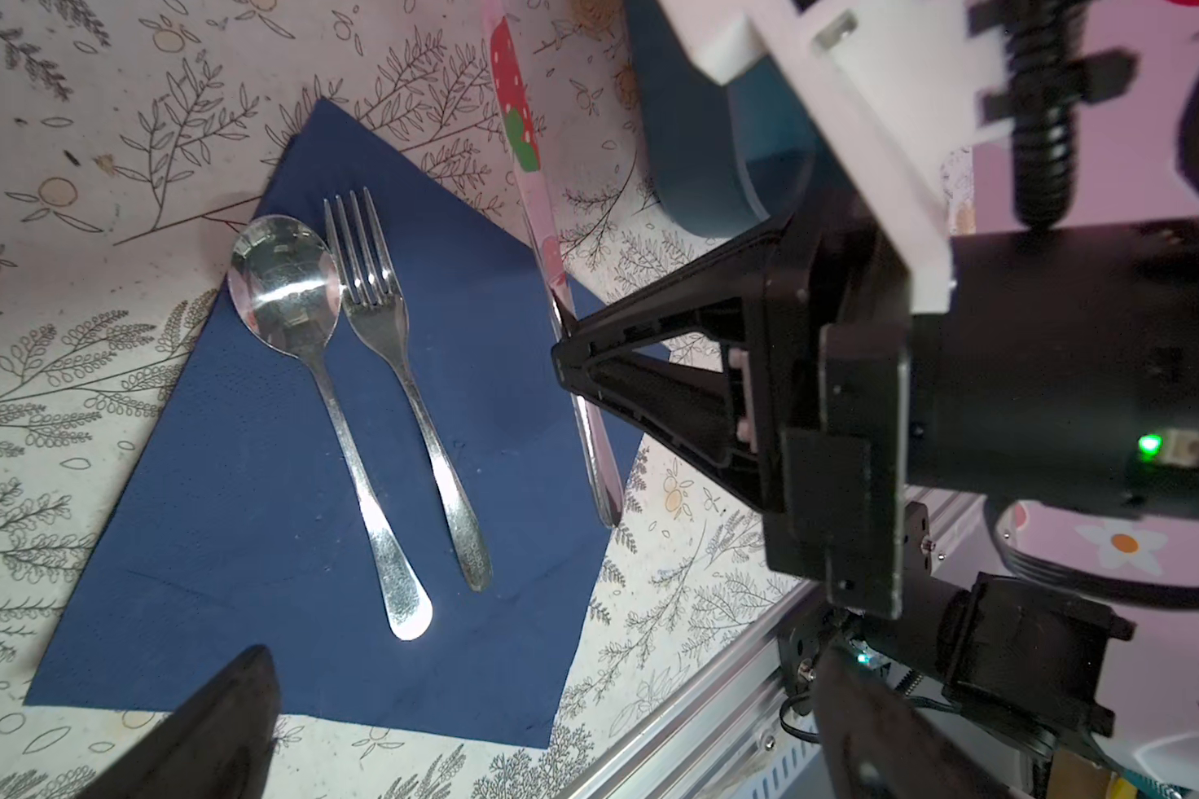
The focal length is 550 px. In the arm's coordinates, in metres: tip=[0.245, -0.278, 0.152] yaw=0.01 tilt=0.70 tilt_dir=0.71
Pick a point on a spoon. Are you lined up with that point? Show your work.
Spoon: pixel (289, 291)
Where the gripper would land if it went straight down: (345, 490)
Offset right in the image ≈ -0.020 m
Offset up in the image ≈ 0.070 m
Image right, in the arm's axes = (cos(yaw), sin(yaw)) = (cos(0.01), sin(0.01)) = (1.000, 0.010)
Image up, in the arm's axes = (-sin(yaw), cos(yaw)) = (-0.010, 1.000)
Move = offset right × image right + offset up × image up = -0.020 × (1.000, 0.010) + 0.070 × (-0.010, 1.000) = (-0.021, 0.070) m
Target = tip + move = (0.245, -0.278) + (-0.021, 0.070) = (0.224, -0.208) m
Distance to move = √((-0.021)² + 0.070²) = 0.073 m
Lined up (within 0.02 m)? 0.073 ≥ 0.02, so no
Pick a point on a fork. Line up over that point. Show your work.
Fork: pixel (383, 307)
Where the gripper would land if it went straight down: (345, 490)
Offset right in the image ≈ 0.015 m
Offset up in the image ≈ 0.067 m
Image right, in the arm's axes = (cos(yaw), sin(yaw)) = (cos(0.01), sin(0.01)) = (1.000, 0.010)
Image up, in the arm's axes = (-sin(yaw), cos(yaw)) = (-0.010, 1.000)
Move = offset right × image right + offset up × image up = 0.015 × (1.000, 0.010) + 0.067 × (-0.010, 1.000) = (0.014, 0.067) m
Target = tip + move = (0.245, -0.278) + (0.014, 0.067) = (0.259, -0.211) m
Distance to move = √(0.014² + 0.067²) = 0.068 m
Lined up before moving (within 0.02 m)? 0.068 ≥ 0.02, so no
